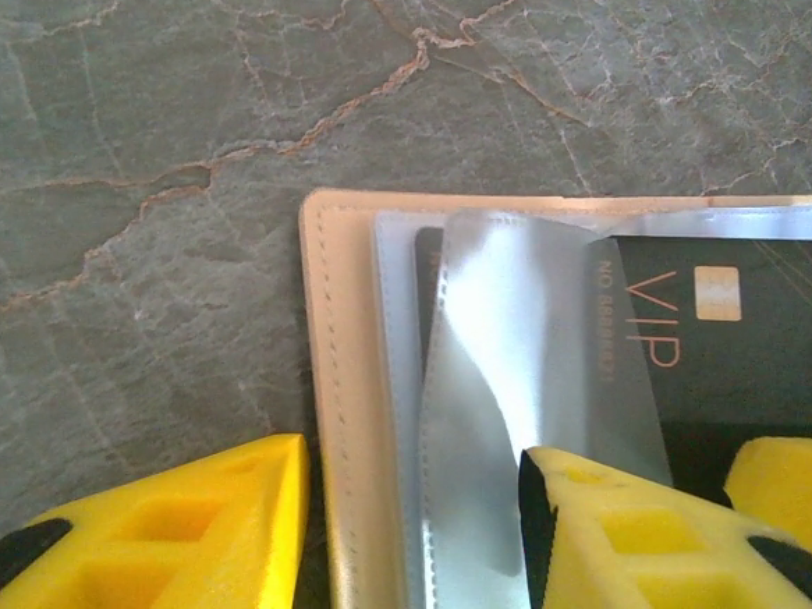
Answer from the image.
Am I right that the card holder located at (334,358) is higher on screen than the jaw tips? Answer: yes
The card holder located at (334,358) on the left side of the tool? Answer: yes
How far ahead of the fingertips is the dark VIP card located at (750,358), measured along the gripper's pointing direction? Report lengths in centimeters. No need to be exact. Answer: 2 cm
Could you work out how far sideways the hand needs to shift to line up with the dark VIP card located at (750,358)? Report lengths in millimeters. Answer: right: 65 mm
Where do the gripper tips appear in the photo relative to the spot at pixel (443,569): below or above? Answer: above
